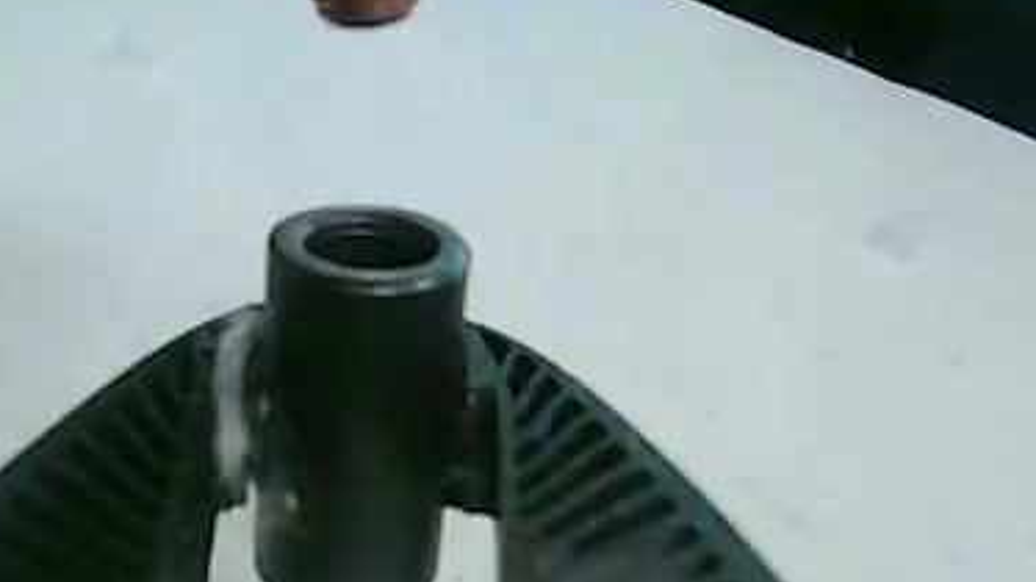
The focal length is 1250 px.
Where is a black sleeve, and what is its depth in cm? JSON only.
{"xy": [367, 406], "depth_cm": 12.2}
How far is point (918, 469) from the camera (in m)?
0.304
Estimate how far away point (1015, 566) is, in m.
0.282
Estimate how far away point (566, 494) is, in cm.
10.4
